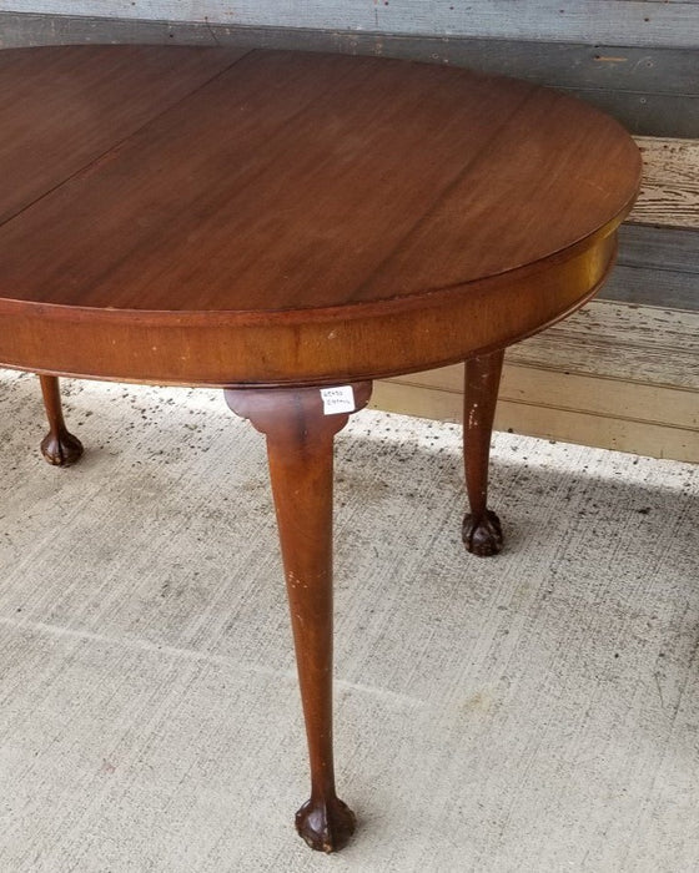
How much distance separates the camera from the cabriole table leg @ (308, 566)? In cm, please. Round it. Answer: 221 cm from the camera.
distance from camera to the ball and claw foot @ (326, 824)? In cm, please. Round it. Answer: The ball and claw foot @ (326, 824) sits about 235 cm away.
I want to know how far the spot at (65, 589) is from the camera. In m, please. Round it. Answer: Its depth is about 2.87 m.
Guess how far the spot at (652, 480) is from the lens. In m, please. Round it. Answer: It's roughly 3.09 m from the lens.
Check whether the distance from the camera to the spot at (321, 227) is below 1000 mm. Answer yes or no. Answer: No.
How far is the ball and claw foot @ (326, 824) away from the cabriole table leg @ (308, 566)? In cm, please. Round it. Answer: That's roughly 37 cm.
